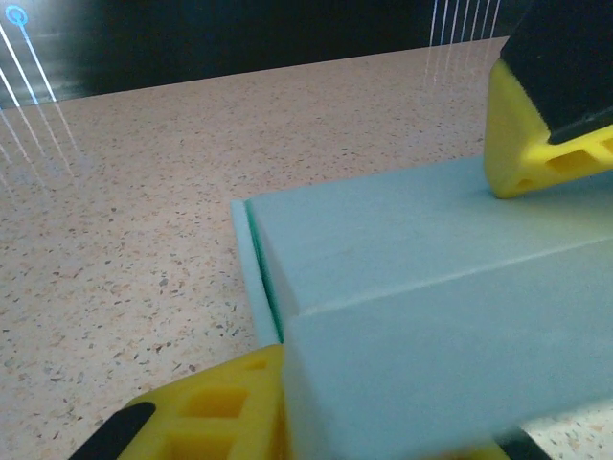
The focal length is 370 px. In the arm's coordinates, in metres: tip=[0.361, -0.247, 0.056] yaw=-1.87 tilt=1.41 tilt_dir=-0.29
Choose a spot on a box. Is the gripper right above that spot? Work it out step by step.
Box: pixel (412, 287)
Where the gripper would land: (311, 366)
Error right in the image ≈ 0.022 m
Error up in the image ≈ 0.001 m
Image right, in the arm's axes = (cos(yaw), sin(yaw)) = (cos(-1.87), sin(-1.87)) = (-0.295, -0.956)
Image up, in the arm's axes = (-sin(yaw), cos(yaw)) = (0.956, -0.295)
Move = error right · image right + error up · image up = 0.022 · (-0.295, -0.956) + 0.001 · (0.956, -0.295) = (-0.006, -0.021) m
New position = tip + move = (0.361, -0.247) + (-0.006, -0.021) = (0.355, -0.268) m
Distance to move = √((-0.006)² + (-0.021)²) = 0.022 m
Lined up (within 0.02 m)? 0.022 ≥ 0.02, so no
